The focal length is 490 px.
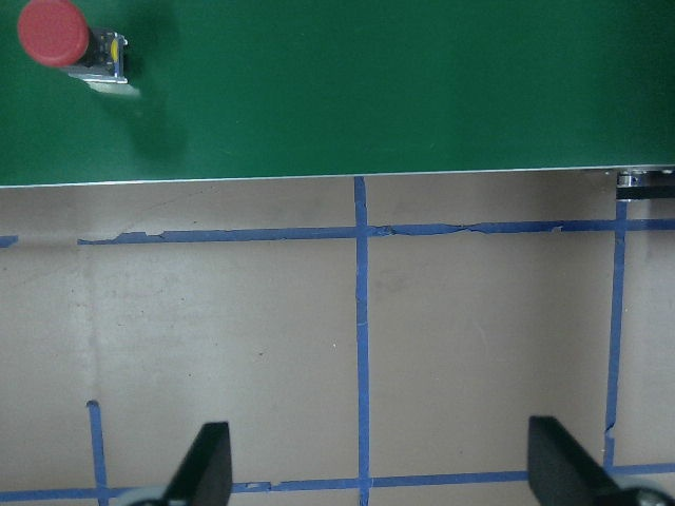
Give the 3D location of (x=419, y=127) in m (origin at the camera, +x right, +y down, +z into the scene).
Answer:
(0.055, -0.090, 0.356)

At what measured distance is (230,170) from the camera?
356 mm

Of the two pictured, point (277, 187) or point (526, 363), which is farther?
point (526, 363)

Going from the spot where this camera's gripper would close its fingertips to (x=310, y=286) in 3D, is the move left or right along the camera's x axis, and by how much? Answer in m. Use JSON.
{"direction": "left", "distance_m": 0.041}

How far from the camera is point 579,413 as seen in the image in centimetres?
46.2

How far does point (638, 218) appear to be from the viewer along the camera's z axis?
17.43 inches

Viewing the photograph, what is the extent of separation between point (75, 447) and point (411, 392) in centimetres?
31.4

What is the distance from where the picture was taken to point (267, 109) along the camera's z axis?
13.84 inches

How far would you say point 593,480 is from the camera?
11.0 cm

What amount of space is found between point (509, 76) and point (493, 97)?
1.9 cm

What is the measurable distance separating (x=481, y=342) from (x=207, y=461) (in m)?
0.368

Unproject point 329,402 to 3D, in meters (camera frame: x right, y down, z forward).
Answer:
(-0.013, 0.141, 0.452)

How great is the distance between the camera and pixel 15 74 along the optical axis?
345 mm

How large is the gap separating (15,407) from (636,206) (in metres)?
0.593

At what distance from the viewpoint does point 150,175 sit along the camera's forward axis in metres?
0.355

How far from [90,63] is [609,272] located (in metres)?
0.450

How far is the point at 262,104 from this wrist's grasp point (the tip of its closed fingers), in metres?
0.262

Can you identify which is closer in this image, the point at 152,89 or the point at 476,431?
the point at 152,89

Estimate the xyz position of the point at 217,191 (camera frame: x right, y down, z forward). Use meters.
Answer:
(-0.110, -0.051, 0.426)

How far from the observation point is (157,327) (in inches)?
17.23

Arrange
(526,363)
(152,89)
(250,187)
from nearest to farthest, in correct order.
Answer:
(152,89), (250,187), (526,363)

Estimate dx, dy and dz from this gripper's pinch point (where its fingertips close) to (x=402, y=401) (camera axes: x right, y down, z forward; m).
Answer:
(0.044, 0.081, 0.295)

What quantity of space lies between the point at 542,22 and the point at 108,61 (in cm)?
30.4

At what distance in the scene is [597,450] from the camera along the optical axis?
46.7 centimetres

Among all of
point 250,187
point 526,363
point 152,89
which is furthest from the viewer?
point 526,363

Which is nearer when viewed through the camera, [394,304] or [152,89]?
[152,89]

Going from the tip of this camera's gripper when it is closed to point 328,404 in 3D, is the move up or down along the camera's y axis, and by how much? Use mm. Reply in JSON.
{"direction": "down", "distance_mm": 83}
